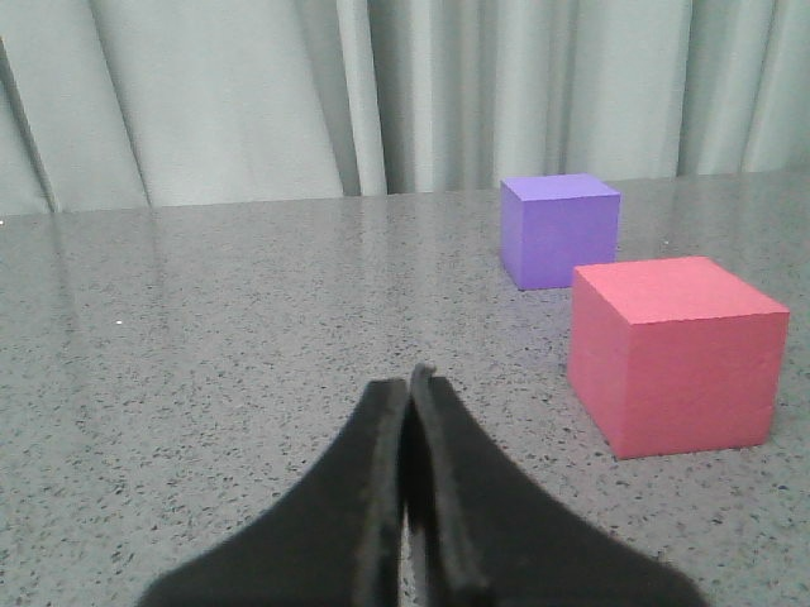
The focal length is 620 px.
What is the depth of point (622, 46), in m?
0.620
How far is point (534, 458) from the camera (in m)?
0.243
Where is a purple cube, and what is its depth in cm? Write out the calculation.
Location: (558, 218)
Edge pixels: (501, 231), (616, 231)
Span in pixels = 616 - 501 = 115 px
True span ≈ 7.5 cm
Distance = focal length × true span / span in pixels = 620 × 7.5 / 115 = 40.4 cm
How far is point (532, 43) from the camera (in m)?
0.613
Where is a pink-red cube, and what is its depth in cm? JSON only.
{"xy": [679, 342], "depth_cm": 22.3}
